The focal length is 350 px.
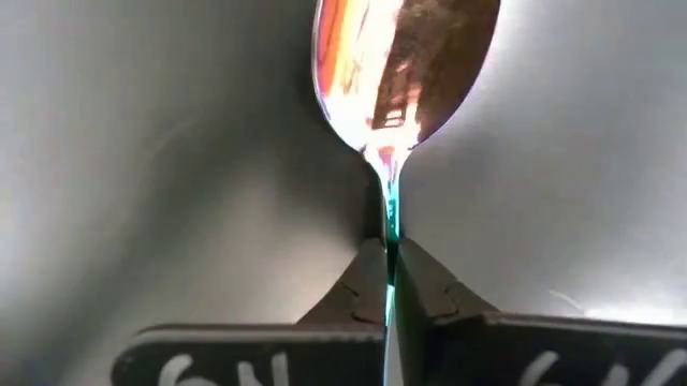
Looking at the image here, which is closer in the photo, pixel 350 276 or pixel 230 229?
pixel 350 276

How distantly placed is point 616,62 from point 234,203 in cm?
11.1

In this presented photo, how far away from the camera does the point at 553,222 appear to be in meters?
0.110

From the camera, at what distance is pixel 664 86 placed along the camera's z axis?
9.7 centimetres

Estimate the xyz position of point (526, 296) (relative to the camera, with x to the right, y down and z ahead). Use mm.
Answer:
(62, 36, 121)

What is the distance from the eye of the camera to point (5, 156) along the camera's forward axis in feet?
0.288

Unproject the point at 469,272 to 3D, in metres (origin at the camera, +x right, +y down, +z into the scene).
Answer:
(0.040, 0.026, 0.114)

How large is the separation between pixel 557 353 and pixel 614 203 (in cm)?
9.9

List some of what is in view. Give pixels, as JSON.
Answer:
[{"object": "teal-handled spoon", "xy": [399, 87]}]

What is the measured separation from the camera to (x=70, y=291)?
4.05 inches

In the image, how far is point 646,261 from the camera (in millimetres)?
121

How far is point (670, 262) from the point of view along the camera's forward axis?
122mm

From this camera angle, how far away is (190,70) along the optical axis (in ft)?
0.276

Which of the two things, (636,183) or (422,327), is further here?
(636,183)

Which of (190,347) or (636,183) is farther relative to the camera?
(636,183)

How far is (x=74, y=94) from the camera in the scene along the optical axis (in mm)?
85

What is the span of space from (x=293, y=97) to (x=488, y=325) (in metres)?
0.071

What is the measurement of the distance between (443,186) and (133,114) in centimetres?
8.5
